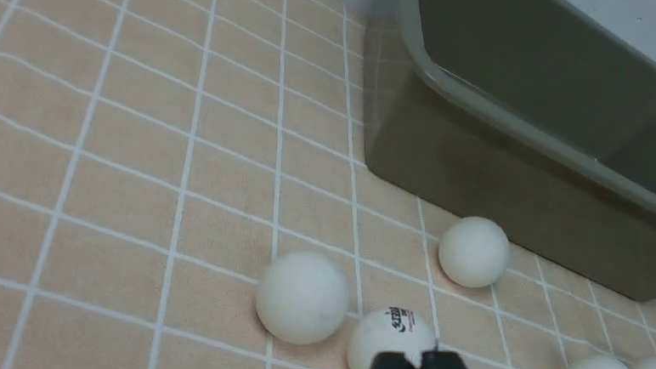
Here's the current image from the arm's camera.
Measure how far the point at (269,297) and the point at (536,139) are from each other. I need it in cm. Answer in a sentence.
That's roughly 16.8 centimeters.
For this image, determine the depth of the point at (129,145). I need it in cm. Tell me briefly.
Somewhere near 36.8 centimeters.
Is the point at (120,18) out past 21 centimeters from the camera?
Yes
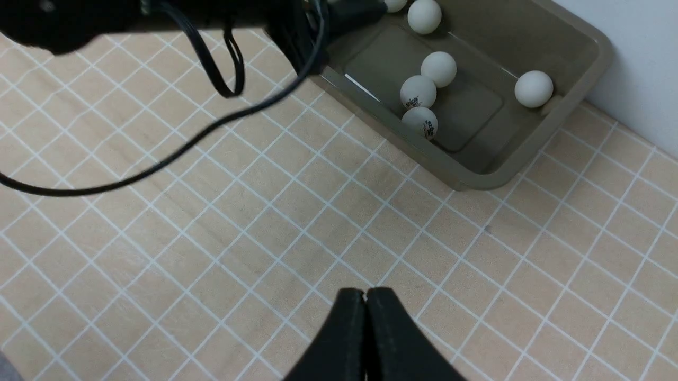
Measure how far the box at (577,32) and the point at (322,199) are from each other. I need it in cm. Answer in a sentence.
That's roughly 31.1 centimeters.
For this image, determine the depth of the box at (577,32). I need it in cm. Tell me briefly.
Somewhere near 48.7 centimeters.
Is the point at (243,42) out past 100 centimeters from the camera?
No
